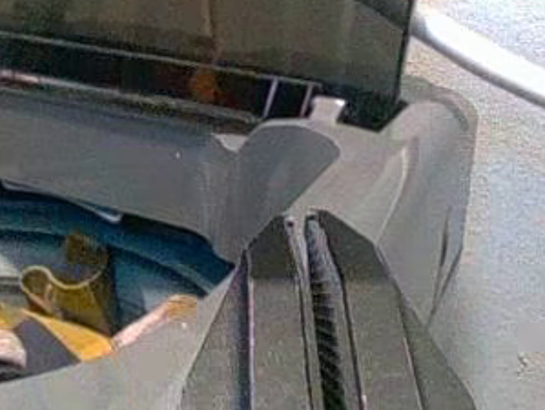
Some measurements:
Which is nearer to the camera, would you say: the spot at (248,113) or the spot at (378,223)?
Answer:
the spot at (378,223)
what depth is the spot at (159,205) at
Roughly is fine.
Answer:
approx. 42 centimeters
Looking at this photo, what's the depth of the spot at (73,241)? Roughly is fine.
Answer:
approx. 47 centimeters
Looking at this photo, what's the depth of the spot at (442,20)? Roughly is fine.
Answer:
approx. 33 centimeters
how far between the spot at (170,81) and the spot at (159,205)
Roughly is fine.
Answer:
approx. 7 centimeters
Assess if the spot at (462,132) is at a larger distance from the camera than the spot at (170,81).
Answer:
no
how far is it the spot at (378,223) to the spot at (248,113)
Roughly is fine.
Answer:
approx. 18 centimeters
